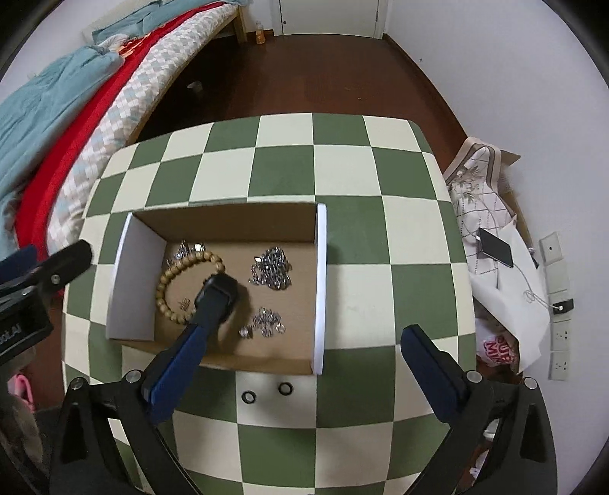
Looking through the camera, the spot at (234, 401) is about 0.189 m away.
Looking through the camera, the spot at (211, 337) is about 0.208 m away.
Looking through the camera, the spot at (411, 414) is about 0.178 m away.
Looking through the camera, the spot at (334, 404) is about 0.187 m away.
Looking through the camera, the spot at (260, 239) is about 0.231 m away.
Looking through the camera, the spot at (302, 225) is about 0.203 m away.
